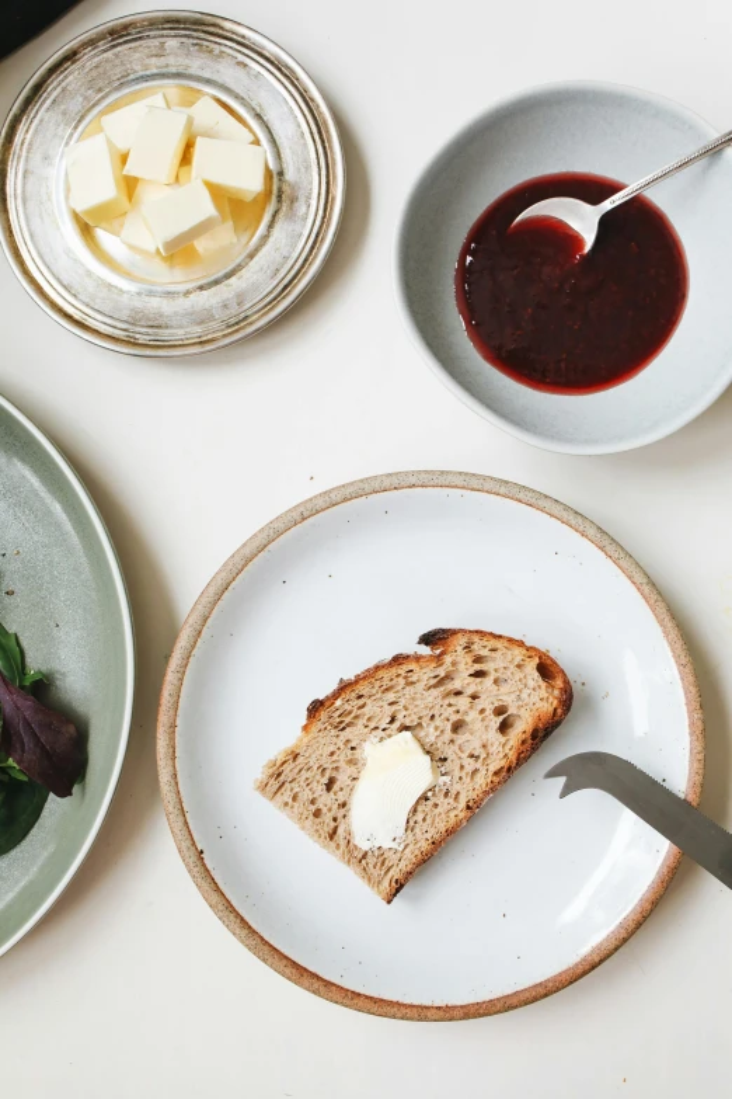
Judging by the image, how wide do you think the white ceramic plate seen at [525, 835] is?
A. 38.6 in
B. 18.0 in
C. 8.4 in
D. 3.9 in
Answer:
C
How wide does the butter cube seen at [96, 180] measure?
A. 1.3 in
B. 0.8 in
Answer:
B
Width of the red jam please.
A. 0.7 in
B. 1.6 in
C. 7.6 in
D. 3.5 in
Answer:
D
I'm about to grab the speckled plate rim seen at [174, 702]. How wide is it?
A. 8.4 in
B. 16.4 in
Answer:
A
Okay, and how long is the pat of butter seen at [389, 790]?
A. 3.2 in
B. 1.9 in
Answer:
B
